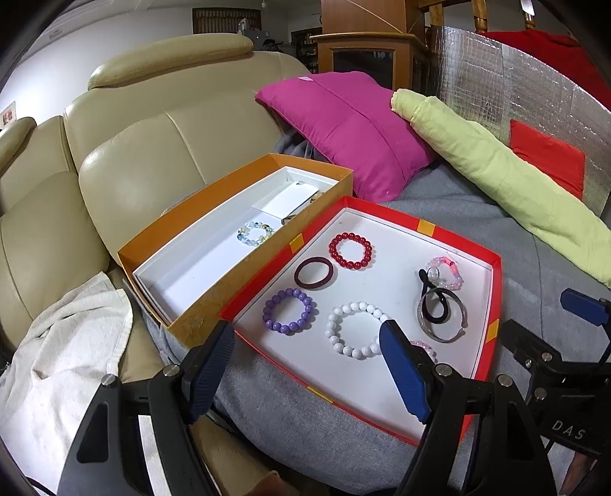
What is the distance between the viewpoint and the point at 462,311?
8.51 inches

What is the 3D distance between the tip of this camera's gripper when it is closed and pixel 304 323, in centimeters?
10.9

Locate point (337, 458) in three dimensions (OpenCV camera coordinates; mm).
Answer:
(29, 181, 157)

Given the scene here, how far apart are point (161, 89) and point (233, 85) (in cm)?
18.7

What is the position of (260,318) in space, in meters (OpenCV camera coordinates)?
(-0.049, 0.063, 0.250)

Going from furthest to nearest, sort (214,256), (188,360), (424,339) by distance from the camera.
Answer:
1. (214,256)
2. (424,339)
3. (188,360)

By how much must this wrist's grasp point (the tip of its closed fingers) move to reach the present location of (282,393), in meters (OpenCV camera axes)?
(-0.021, 0.094, 0.072)

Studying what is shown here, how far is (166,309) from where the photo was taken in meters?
0.26

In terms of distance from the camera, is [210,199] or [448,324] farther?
[210,199]

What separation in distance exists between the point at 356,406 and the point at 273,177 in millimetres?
384

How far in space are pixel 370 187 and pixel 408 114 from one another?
0.21 meters

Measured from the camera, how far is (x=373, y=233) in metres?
0.33

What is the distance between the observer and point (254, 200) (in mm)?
396

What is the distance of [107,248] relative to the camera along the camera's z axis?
13.34 inches

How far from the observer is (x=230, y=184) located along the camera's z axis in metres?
0.40

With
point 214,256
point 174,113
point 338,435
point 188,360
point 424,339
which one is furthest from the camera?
point 174,113

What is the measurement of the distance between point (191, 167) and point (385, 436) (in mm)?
492

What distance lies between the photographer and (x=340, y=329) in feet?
0.76

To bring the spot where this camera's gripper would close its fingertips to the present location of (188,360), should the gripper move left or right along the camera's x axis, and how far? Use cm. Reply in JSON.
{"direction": "left", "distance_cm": 4.5}

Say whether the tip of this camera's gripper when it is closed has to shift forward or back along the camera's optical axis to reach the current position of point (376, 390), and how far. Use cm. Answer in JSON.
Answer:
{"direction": "forward", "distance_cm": 5.2}

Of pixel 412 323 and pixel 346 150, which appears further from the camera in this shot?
pixel 346 150

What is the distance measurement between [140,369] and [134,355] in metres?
0.03

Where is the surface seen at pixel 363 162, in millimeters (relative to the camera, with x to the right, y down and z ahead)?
(105, -178, 385)

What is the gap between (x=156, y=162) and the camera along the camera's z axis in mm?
344

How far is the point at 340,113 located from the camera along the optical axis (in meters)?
0.39

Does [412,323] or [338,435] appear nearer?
[338,435]

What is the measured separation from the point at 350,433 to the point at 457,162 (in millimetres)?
498
